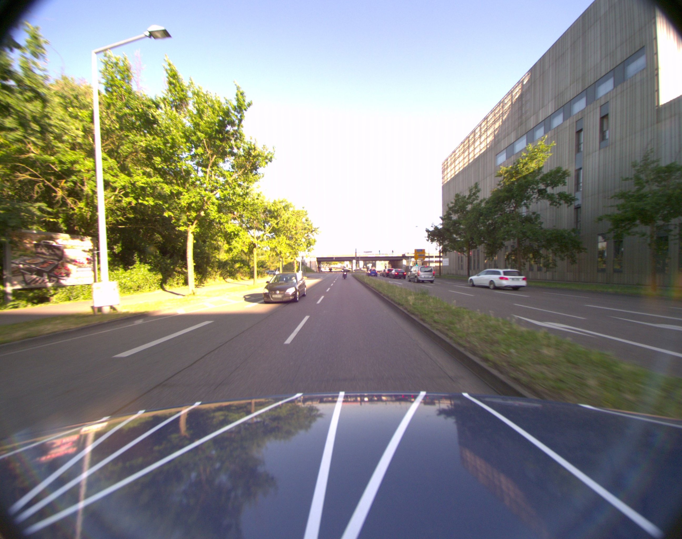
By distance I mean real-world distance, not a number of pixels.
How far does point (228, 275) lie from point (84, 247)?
57.6ft

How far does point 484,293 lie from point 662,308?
680 cm

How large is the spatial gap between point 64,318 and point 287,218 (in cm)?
1708

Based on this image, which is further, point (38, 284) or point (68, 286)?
point (68, 286)

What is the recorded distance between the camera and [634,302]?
38.8ft

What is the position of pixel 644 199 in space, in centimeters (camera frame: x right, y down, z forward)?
(1759, -425, 1396)

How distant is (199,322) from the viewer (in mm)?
8104

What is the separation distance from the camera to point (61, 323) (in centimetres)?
795

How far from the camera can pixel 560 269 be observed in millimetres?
26724

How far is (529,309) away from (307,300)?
9807mm

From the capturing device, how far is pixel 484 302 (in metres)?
11.1

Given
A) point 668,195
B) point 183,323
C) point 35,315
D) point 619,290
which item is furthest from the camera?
point 619,290

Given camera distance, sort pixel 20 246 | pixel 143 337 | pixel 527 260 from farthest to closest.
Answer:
pixel 527 260 → pixel 20 246 → pixel 143 337

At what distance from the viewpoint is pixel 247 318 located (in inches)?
336

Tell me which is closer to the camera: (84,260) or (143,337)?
(143,337)

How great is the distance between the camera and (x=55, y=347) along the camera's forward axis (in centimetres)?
576

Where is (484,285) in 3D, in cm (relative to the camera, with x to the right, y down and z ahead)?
(1088, 103, 1831)

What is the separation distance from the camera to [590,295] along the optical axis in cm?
1471

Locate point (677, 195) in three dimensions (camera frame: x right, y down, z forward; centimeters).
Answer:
(1717, -392, 1227)

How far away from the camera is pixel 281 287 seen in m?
11.2

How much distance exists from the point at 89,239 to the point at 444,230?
120 feet

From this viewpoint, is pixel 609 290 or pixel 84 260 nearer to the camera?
pixel 84 260

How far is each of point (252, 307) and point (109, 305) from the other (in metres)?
4.96
